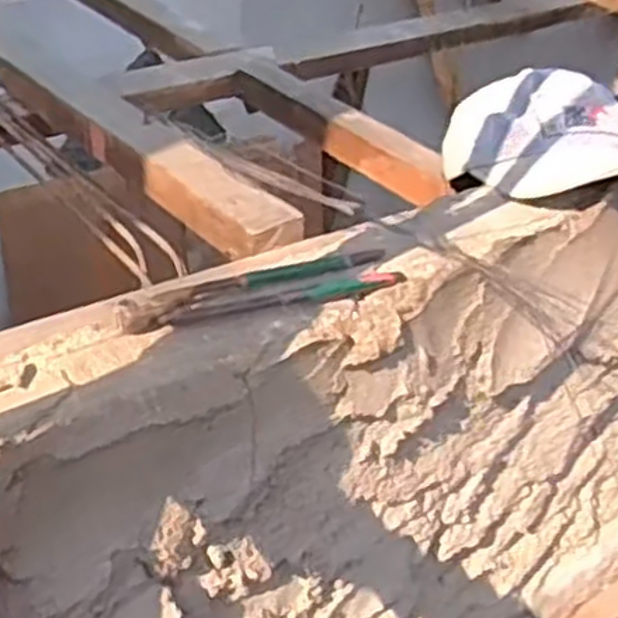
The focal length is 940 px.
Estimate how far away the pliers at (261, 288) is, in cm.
67.1
